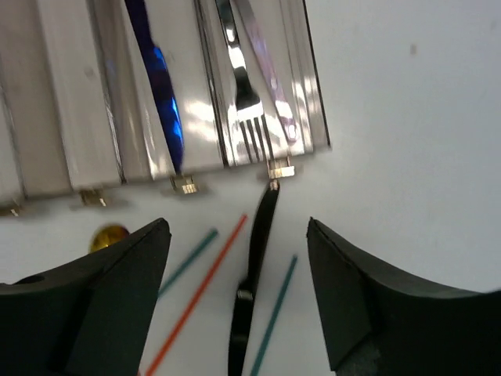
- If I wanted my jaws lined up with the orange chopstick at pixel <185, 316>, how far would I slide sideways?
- 5.8 centimeters to the left
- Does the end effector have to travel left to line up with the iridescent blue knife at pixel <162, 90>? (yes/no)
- Yes
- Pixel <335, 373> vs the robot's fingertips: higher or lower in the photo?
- Lower
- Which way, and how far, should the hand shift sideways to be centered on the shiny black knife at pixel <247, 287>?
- 0.3 centimeters to the right
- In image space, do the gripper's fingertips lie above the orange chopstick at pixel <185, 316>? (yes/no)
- Yes
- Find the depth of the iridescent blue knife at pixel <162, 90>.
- About 28.1 centimeters
